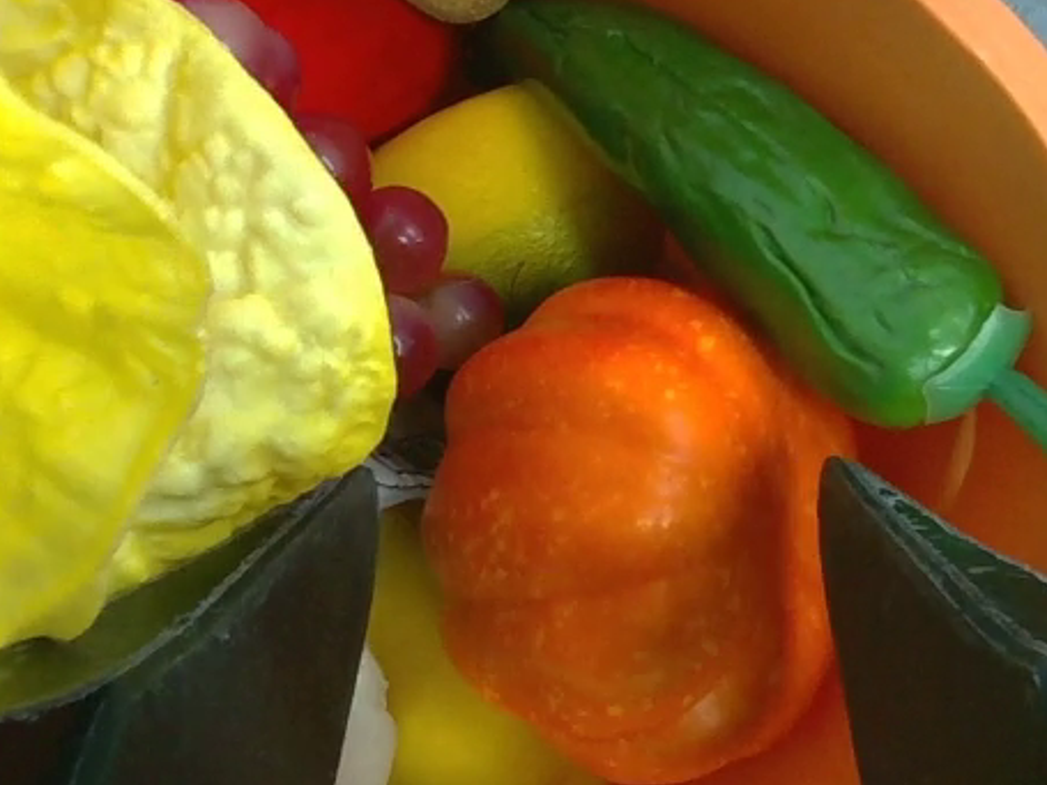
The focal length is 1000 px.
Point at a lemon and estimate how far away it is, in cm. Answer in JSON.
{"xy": [525, 203], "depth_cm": 18.0}
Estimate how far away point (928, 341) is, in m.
0.137
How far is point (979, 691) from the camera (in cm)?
8.3
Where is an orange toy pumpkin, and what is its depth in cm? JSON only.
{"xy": [629, 514], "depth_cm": 13.8}
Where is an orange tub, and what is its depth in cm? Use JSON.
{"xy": [997, 100], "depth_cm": 12.9}
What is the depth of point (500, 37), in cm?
19.4
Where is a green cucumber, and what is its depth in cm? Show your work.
Pixel: (790, 226)
Endpoints: (737, 300), (873, 156)
Size in the image = sqrt((873 - 737)^2 + (300 - 156)^2) = 198 px
Actual size: about 2.9 cm
Depth = focal length * actual size / size in the image = 1000 * 2.9 / 198 = 14.6 cm
